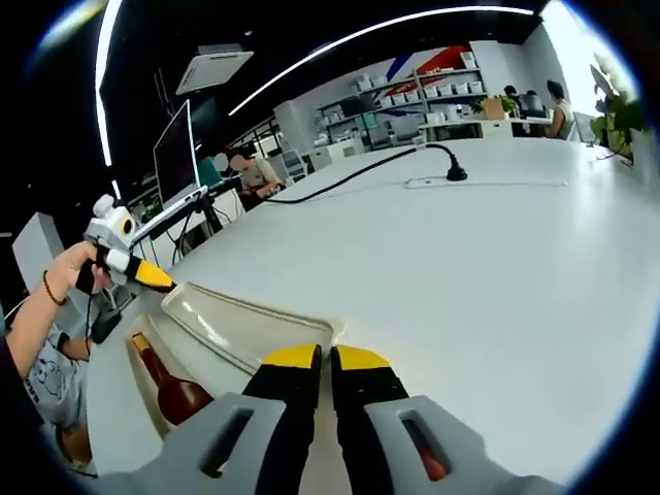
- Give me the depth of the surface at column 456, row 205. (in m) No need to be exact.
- 0.23 meters
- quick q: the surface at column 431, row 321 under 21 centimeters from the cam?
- yes
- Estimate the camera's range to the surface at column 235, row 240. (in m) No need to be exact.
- 0.39 meters
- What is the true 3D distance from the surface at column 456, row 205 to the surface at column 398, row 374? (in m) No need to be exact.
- 0.21 meters
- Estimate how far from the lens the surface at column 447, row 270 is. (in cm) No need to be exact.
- 15 centimeters
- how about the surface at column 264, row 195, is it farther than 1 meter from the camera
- yes
